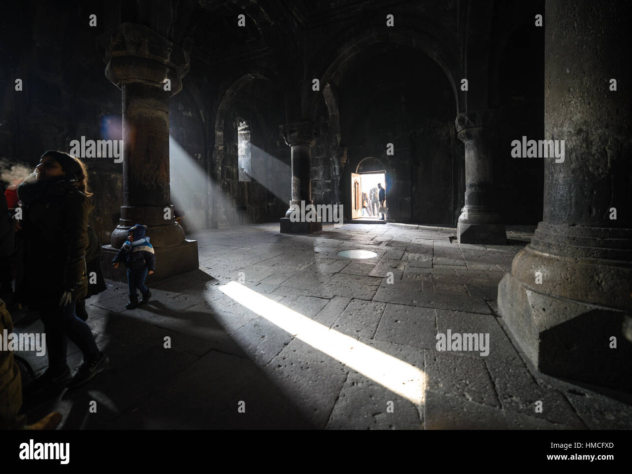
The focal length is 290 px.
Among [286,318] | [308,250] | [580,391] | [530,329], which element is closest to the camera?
[580,391]

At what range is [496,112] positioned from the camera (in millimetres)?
6435

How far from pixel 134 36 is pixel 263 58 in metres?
7.09

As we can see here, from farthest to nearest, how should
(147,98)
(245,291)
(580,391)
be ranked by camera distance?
(147,98)
(245,291)
(580,391)

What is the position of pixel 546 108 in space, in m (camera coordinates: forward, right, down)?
(2.13, 1.71, -0.95)

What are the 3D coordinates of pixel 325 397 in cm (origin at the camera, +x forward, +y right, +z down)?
(153, 5, 86)

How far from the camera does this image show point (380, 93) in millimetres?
12091

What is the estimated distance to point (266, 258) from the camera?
16.8 feet

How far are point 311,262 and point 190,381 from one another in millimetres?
3208

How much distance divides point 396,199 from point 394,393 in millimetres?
11177

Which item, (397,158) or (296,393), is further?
(397,158)

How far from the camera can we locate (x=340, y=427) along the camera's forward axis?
4.36 feet

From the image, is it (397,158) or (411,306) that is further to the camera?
(397,158)

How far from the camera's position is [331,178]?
13.1 metres

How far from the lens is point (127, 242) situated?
296cm

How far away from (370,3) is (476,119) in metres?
4.21

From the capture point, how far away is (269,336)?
7.43 feet

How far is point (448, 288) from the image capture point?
333 cm

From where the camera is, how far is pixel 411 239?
721 cm

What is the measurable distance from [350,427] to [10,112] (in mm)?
8552

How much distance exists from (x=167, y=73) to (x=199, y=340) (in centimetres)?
382

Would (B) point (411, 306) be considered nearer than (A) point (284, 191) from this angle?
Yes

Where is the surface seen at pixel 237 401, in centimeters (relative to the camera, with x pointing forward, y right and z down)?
(150, -41, 86)
